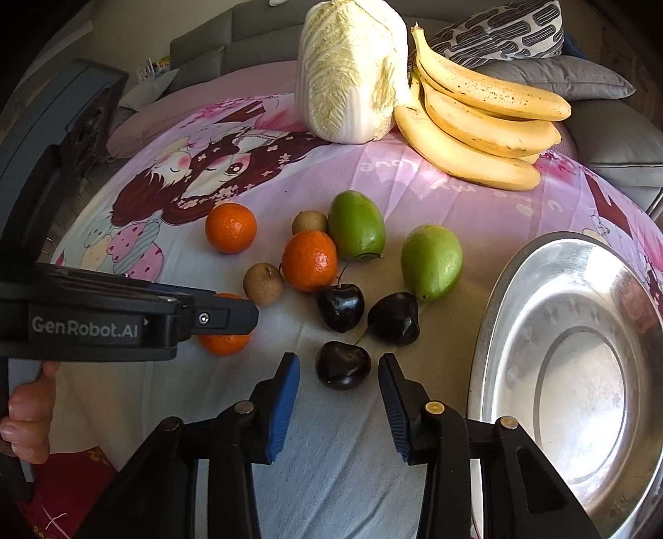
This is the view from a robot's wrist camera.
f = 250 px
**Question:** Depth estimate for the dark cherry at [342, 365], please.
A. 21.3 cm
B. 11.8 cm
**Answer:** B

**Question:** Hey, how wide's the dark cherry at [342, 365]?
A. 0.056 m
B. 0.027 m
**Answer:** B

